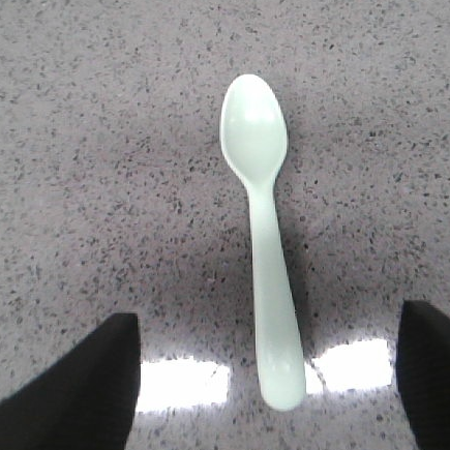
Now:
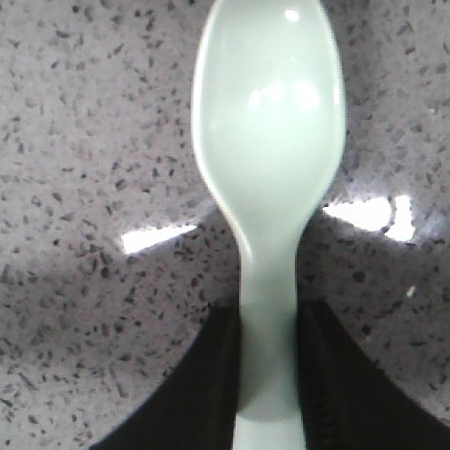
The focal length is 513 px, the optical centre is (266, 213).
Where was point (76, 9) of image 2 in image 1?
[180, 94]
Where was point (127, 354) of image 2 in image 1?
[184, 255]
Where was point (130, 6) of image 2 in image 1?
[204, 94]
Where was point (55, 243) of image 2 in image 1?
[156, 196]
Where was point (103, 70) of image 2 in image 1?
[189, 119]
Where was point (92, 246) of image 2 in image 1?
[174, 199]
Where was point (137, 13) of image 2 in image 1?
[207, 97]
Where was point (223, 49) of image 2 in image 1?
[244, 109]
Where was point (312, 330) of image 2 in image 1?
on the gripper
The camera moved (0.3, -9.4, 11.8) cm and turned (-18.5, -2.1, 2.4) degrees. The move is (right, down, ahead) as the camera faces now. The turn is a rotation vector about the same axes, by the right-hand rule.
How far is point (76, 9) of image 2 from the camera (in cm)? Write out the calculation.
Same point in image 1: (180, 94)
Lens distortion: small
Without the rotation = (180, 94) rotated by (18.5, 2.1, -2.4) degrees = (179, -96)
Parallax in y = -96 - 9 = -105 px
Pixels from centre = -96 - 213 = -309 px
Depth = (focal length * move down - pixels from centre * move ahead) / parallax = (513 * (-9.4) - (-309) * 11.8) / (-105) = (-4822.2 - (-3646.2)) / (-105) = -1176 / (-105) = 11.2 cm
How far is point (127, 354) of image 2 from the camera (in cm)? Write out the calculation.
Same point in image 1: (184, 255)
Lens distortion: small
Without the rotation = (184, 255) rotated by (18.5, 2.1, -2.4) degrees = (200, 90)
Parallax in y = 90 - 354 = -264 px
Pixels from centre = 90 - 213 = -123 px
Depth = (focal length * move down - pixels from centre * move ahead) / parallax = (513 * (-9.4) - (-123) * 11.8) / (-264) = (-4822.2 - (-1451.4)) / (-264) = -3370.8 / (-264) = 12.8 cm
